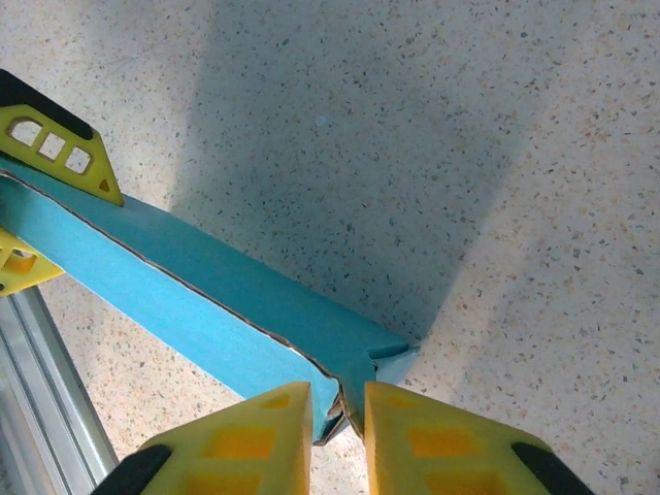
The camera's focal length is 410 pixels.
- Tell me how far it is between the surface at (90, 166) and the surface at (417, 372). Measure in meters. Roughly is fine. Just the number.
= 0.20
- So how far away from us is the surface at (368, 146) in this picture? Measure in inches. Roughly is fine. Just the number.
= 10
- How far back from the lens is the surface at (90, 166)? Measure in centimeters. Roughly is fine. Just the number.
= 18
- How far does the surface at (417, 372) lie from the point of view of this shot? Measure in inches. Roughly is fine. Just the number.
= 9
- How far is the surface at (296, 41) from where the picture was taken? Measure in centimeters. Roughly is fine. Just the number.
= 27
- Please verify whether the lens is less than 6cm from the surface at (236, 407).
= no
